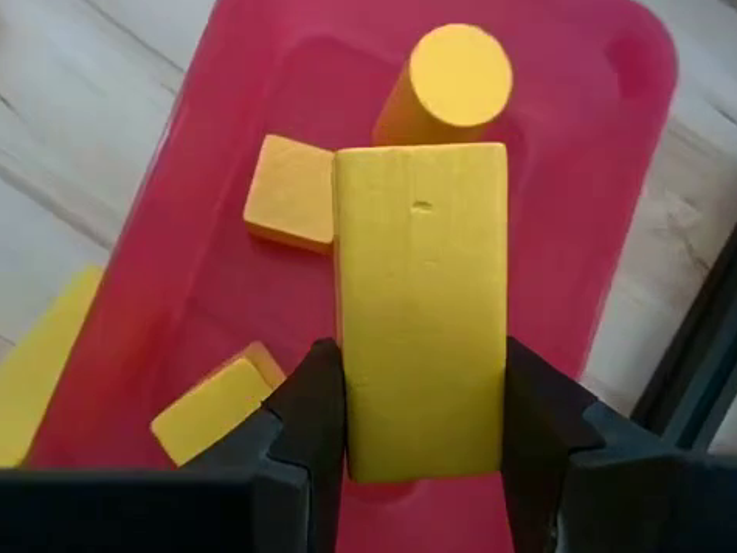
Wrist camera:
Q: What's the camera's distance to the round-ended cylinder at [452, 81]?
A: 142 mm
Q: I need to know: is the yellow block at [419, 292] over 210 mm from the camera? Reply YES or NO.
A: NO
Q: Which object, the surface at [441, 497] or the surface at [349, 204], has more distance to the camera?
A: The surface at [441, 497]
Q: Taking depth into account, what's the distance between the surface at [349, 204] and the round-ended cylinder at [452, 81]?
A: 75 mm
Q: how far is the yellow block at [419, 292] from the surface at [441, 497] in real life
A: 140 mm
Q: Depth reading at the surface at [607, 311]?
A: 214 mm
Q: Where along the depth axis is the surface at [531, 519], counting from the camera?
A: 72 mm
